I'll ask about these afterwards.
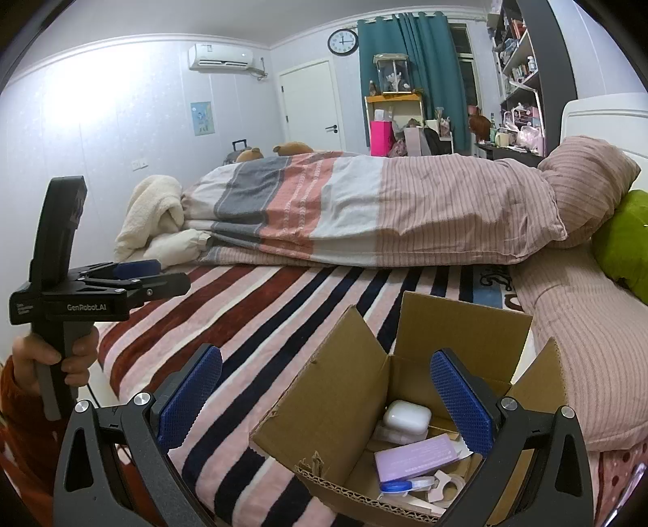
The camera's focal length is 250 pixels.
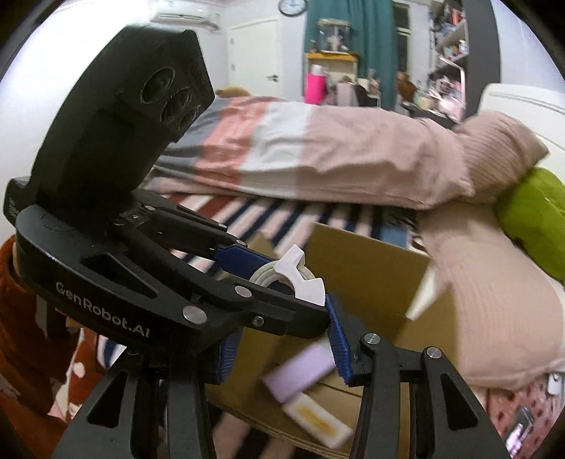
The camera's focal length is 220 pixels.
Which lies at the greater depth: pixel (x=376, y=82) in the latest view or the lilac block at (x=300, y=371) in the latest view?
Pixel (x=376, y=82) in the latest view is the farther one.
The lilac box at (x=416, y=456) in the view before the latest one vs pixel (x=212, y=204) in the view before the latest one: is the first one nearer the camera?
yes
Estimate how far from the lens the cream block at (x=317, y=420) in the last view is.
Close to 0.183 m.
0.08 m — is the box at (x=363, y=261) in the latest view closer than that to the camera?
no
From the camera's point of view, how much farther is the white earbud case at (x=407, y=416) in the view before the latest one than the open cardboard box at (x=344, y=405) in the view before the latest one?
0.046 m, approximately.
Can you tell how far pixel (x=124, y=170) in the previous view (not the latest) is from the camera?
About 1.593 m.
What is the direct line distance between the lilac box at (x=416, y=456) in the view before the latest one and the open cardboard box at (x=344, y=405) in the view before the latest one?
~0.114 m
